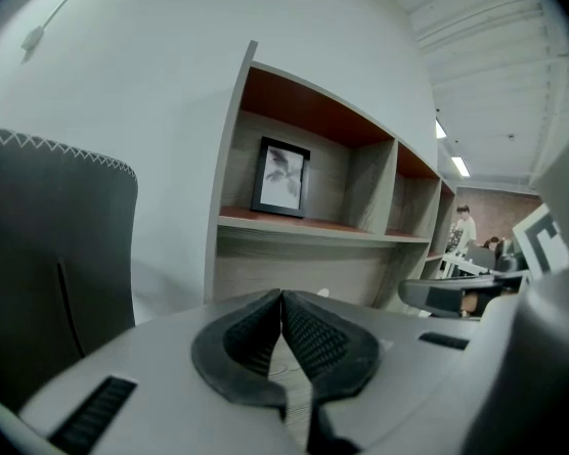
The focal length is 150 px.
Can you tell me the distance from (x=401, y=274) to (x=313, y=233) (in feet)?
1.64

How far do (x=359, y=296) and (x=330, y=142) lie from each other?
0.53 meters

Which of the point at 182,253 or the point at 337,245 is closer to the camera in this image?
the point at 182,253

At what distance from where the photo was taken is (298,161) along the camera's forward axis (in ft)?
1.03

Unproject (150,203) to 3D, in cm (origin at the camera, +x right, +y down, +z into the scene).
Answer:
(-26.0, -4.2, 24.2)

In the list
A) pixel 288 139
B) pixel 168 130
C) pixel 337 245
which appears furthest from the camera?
pixel 337 245

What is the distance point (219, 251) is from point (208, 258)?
0.13m

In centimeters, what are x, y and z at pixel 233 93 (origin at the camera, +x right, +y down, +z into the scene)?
(-6.1, -16.1, 14.2)

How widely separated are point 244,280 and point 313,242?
188mm

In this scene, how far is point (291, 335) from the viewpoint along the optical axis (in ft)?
0.33

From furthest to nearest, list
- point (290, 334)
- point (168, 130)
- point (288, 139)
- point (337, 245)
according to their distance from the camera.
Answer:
point (337, 245) → point (288, 139) → point (168, 130) → point (290, 334)

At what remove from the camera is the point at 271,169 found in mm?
293

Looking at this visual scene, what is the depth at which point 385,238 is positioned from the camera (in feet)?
0.96

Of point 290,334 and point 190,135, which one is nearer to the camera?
point 290,334

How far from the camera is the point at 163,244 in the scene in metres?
0.27

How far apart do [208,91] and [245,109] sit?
0.09 m

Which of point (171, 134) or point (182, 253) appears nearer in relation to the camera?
point (171, 134)

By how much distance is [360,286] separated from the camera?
512mm

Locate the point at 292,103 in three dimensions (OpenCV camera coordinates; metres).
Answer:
(0.015, -0.214, 0.220)

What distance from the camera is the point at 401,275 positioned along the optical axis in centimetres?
48.8

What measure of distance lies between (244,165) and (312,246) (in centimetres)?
25.1

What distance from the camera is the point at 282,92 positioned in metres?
0.19

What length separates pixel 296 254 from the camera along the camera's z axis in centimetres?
37.5
